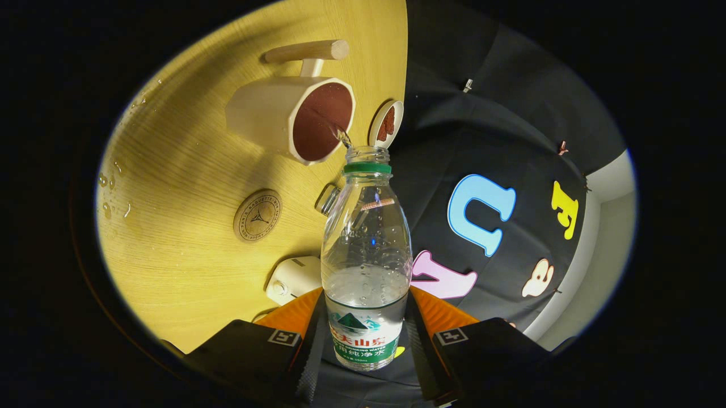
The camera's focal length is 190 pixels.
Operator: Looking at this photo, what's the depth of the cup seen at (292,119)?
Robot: 8.2 centimetres
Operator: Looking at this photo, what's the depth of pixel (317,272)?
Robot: 35.1 centimetres
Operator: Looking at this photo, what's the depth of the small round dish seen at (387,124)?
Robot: 52.7 centimetres
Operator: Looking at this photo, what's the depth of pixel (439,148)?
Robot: 70.9 centimetres
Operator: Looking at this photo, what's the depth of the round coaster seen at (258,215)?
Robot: 23.7 centimetres
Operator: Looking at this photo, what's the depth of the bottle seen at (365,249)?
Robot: 9.7 centimetres
